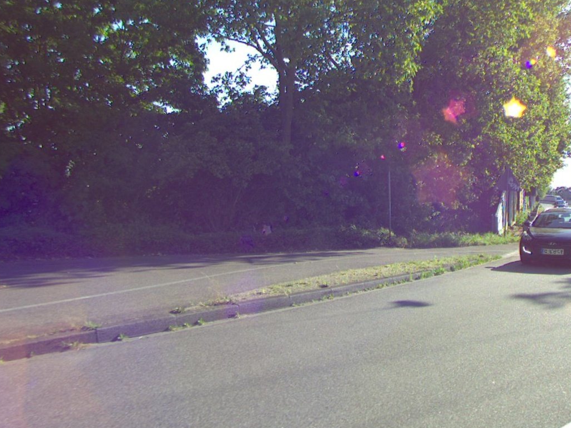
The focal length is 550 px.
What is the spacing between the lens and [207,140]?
16.4 meters

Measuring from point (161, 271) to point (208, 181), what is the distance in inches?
278

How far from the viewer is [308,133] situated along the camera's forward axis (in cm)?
2188

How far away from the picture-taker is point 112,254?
14.5 meters

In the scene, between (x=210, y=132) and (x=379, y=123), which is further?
(x=379, y=123)

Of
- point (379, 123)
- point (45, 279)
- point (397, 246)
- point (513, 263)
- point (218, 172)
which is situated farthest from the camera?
point (379, 123)

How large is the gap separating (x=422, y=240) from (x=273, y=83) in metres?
8.29

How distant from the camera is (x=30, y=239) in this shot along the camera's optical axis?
13.7 meters

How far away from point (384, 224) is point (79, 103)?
11.6 meters

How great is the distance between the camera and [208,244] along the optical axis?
1571 centimetres

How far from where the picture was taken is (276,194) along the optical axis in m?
18.7

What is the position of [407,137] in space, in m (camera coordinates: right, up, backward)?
(5.06, 3.04, -22.56)

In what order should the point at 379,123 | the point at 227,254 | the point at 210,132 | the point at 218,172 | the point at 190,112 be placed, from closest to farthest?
the point at 227,254
the point at 218,172
the point at 210,132
the point at 379,123
the point at 190,112

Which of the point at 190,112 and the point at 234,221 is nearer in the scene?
the point at 234,221

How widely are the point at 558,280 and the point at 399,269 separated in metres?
3.02

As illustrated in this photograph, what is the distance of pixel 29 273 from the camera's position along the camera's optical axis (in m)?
10.7

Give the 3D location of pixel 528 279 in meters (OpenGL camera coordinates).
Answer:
(4.83, -1.25, -10.82)

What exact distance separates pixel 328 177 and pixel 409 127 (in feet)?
19.4

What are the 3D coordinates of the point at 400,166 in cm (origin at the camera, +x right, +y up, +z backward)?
(454, 179, -2142)

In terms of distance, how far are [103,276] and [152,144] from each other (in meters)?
8.73

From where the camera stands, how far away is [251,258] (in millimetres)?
13422

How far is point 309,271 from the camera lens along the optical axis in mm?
10673

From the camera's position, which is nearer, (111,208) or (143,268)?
(143,268)
